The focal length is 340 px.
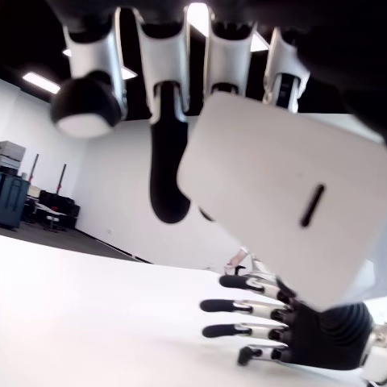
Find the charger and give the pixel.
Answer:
(298,210)

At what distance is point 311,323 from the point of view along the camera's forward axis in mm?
228

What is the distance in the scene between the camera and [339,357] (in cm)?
21.0

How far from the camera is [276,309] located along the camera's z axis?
25.5cm

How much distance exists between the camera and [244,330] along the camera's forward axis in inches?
10.46

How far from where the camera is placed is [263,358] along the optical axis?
0.257m

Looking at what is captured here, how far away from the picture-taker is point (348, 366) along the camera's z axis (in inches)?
8.12
